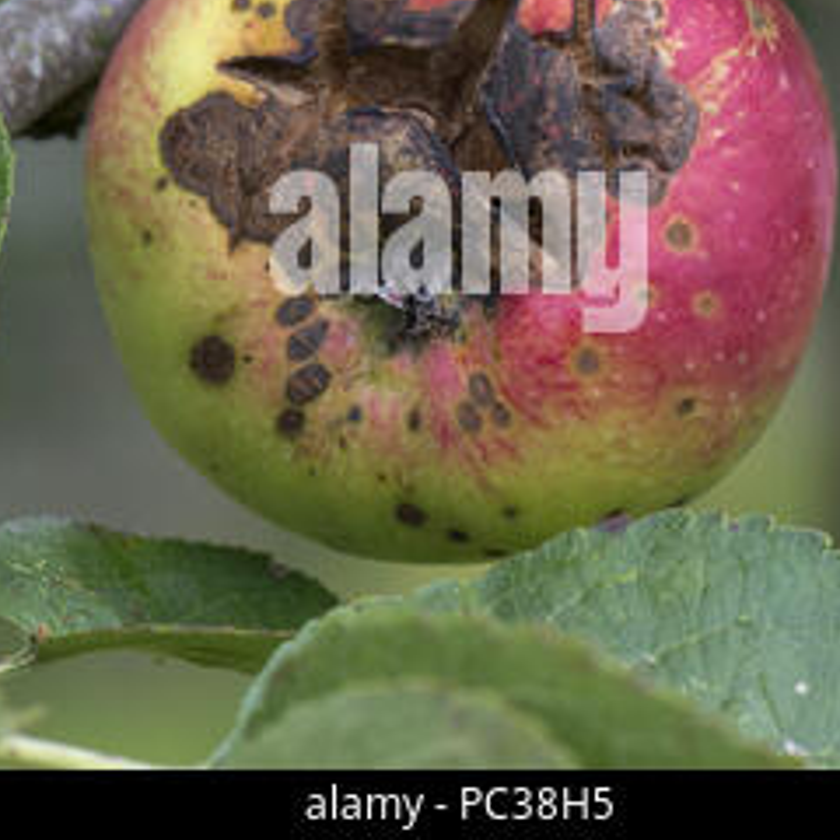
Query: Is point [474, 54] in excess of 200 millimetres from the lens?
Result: Yep
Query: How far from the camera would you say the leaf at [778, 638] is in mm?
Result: 244 millimetres
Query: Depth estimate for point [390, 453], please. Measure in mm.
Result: 276 millimetres
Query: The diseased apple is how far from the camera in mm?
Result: 273 millimetres
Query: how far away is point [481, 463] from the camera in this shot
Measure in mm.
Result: 273 millimetres
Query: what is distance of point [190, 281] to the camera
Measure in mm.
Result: 276 millimetres
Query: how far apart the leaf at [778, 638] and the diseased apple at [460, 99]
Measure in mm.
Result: 64 millimetres
